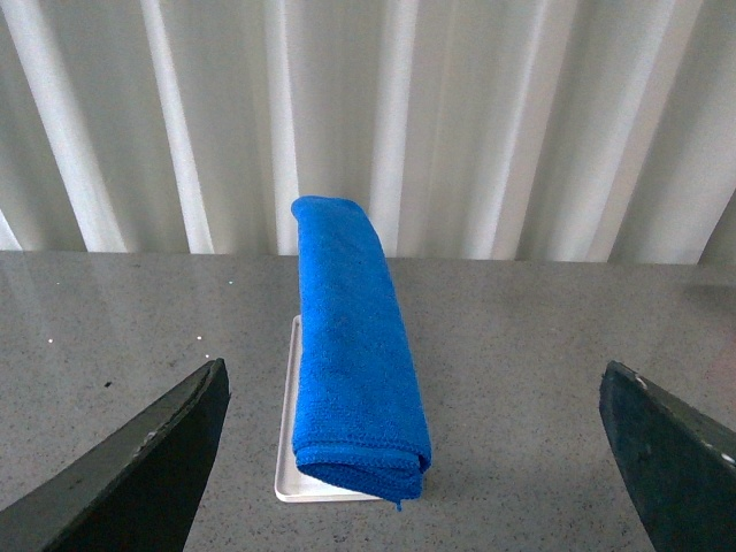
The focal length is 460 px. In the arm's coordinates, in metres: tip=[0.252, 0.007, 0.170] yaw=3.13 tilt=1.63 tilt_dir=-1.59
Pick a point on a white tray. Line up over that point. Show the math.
White tray: at (294, 488)
Where the gripper would land: below the picture
Error right in the picture ≈ -0.061 m
Error up in the picture ≈ 0.180 m
Picture right, in the arm's axes = (cos(yaw), sin(yaw)) = (cos(3.13), sin(3.13)) = (-1.000, 0.012)
Picture up, in the arm's axes = (-sin(yaw), cos(yaw)) = (-0.012, -1.000)
Move = error right × picture right + error up × picture up = -0.061 × (-1.000, 0.012) + 0.180 × (-0.012, -1.000) = (0.059, -0.181) m
Goal = tip + move = (0.252, 0.007) + (0.059, -0.181) = (0.311, -0.174) m
Length of the move = √(0.059² + (-0.181)²) = 0.190 m
Already lined up (within 0.02 m)? 0.190 ≥ 0.02, so no
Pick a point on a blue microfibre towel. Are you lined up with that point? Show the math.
Blue microfibre towel: at (361, 436)
Where the gripper would land: below the picture
Error right in the picture ≈ -0.008 m
Error up in the picture ≈ 0.126 m
Picture right, in the arm's axes = (cos(yaw), sin(yaw)) = (cos(3.13), sin(3.13)) = (-1.000, 0.012)
Picture up, in the arm's axes = (-sin(yaw), cos(yaw)) = (-0.012, -1.000)
Move = error right × picture right + error up × picture up = -0.008 × (-1.000, 0.012) + 0.126 × (-0.012, -1.000) = (0.006, -0.126) m
Goal = tip + move = (0.252, 0.007) + (0.006, -0.126) = (0.258, -0.119) m
Length of the move = √(0.006² + (-0.126)²) = 0.126 m
Lined up (within 0.02 m)? 0.126 ≥ 0.02, so no
